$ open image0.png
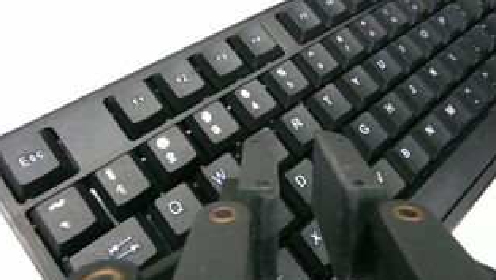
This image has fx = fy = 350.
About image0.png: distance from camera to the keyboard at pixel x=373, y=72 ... 15.9 cm
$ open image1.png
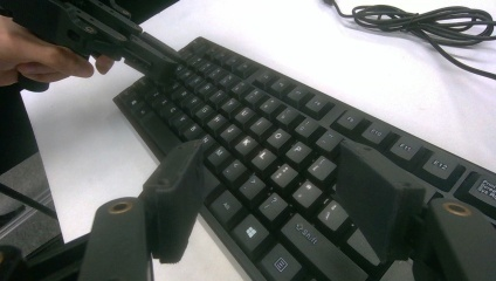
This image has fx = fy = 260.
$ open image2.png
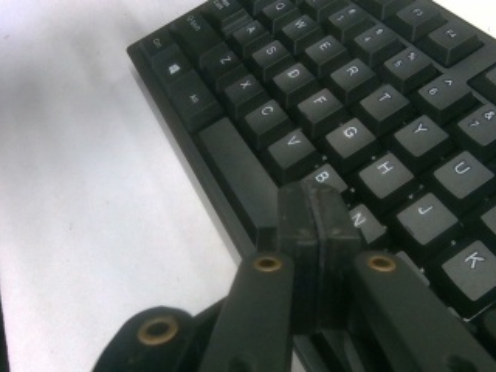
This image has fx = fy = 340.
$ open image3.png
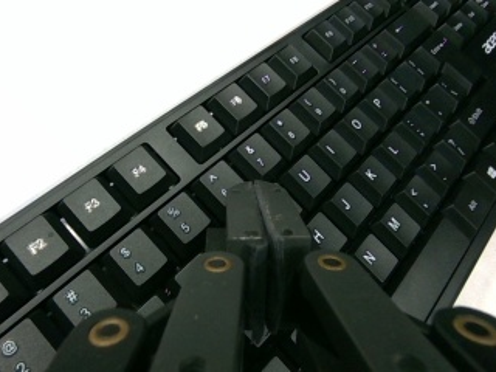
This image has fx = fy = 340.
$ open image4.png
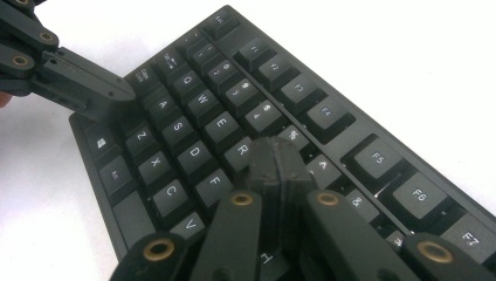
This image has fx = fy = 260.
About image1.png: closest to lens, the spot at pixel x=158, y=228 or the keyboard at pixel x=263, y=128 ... The spot at pixel x=158, y=228
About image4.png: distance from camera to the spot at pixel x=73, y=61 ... 13.2 cm
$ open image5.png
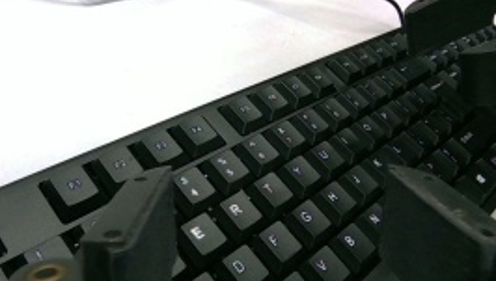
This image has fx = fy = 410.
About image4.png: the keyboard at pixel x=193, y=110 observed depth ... 13.3 cm
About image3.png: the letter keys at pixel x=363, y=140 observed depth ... 14.5 cm
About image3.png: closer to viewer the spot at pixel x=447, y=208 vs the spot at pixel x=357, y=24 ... The spot at pixel x=447, y=208
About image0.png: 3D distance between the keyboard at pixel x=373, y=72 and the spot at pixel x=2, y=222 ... 15.9 cm
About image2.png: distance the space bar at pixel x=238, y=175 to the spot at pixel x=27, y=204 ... 10.9 cm
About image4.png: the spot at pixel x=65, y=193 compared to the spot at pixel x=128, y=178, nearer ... The spot at pixel x=128, y=178
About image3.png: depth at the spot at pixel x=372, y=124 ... 15.0 cm
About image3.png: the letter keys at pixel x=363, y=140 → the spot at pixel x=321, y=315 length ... 10.0 cm
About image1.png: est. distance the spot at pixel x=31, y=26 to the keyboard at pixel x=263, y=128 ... 18.4 cm
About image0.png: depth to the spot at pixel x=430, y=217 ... 6.6 cm
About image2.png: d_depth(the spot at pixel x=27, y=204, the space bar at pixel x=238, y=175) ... 4.2 cm
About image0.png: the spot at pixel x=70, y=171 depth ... 11.5 cm
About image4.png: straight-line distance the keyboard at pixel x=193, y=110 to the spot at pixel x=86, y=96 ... 5.6 cm
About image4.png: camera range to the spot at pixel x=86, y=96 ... 13.2 cm
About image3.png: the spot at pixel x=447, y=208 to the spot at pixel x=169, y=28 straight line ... 15.6 cm
